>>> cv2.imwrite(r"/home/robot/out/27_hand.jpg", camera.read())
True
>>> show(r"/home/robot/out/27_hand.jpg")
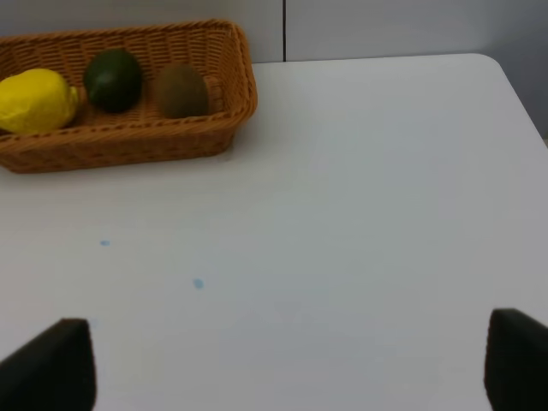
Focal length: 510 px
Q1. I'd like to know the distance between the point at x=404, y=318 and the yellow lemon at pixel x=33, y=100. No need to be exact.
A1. ~16in

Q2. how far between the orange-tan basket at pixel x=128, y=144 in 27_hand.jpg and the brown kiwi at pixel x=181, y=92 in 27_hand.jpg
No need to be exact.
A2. ~3in

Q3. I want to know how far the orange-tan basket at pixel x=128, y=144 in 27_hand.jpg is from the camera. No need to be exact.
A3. ~20in

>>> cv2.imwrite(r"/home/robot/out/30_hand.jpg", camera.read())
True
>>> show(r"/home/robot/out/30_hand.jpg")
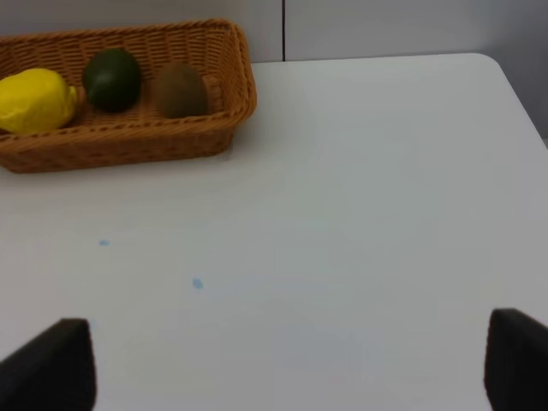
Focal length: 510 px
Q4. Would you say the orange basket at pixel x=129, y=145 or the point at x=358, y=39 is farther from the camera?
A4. the point at x=358, y=39

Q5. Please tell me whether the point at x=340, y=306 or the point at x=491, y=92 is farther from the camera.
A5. the point at x=491, y=92

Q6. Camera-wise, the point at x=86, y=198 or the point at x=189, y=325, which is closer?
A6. the point at x=189, y=325

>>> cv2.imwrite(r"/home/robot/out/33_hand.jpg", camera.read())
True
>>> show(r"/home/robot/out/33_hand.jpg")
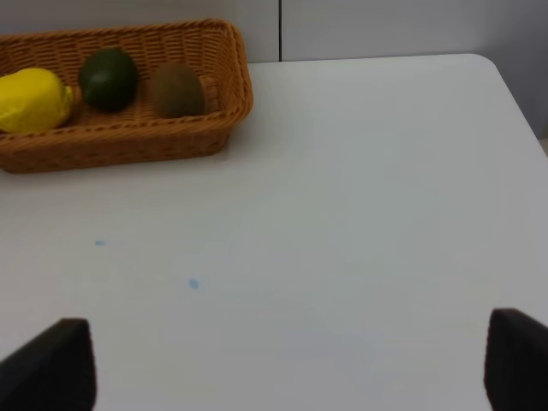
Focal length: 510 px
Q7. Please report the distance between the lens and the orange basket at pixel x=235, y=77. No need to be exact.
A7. ~22in

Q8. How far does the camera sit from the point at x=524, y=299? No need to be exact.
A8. ~17in

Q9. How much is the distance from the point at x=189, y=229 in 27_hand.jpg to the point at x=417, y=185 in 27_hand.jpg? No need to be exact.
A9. ~9in

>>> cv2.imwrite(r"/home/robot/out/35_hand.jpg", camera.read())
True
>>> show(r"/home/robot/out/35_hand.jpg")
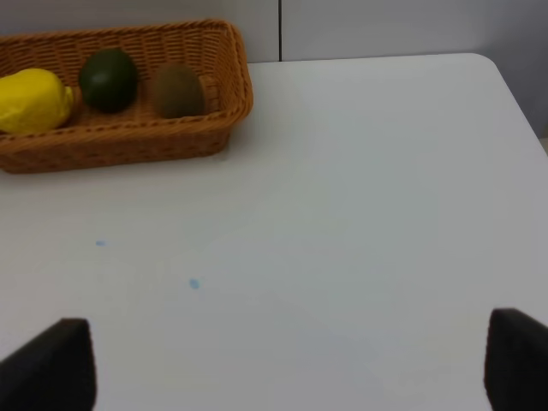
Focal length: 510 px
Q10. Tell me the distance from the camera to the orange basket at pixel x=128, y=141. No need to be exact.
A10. ~20in

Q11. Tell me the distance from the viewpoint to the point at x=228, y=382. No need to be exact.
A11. ~15in

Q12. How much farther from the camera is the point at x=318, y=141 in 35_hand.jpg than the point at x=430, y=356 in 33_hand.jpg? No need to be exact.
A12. 7in

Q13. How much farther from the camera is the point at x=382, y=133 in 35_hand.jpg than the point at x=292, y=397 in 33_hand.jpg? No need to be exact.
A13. 8in

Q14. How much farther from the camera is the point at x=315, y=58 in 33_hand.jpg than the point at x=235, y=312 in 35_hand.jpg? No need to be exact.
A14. 10in

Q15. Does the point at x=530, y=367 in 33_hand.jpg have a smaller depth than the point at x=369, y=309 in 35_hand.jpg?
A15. yes

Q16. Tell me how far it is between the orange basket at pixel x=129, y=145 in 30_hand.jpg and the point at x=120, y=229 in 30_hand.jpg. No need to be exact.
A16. ~3in

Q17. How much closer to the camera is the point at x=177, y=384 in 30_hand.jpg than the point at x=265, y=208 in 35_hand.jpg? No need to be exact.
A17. 5in

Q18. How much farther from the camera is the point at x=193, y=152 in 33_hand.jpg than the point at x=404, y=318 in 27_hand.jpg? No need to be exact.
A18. 5in

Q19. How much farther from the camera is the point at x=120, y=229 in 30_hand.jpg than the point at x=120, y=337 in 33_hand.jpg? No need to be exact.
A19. 3in

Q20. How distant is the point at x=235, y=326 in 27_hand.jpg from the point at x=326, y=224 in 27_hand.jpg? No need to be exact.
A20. ~5in

